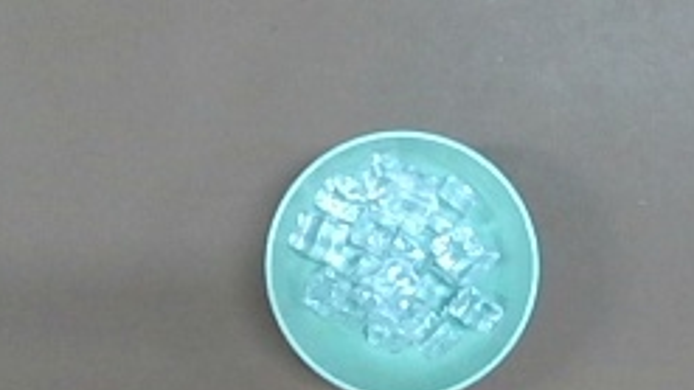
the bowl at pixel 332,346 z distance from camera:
22.4 inches.
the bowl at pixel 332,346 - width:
5.4 inches.
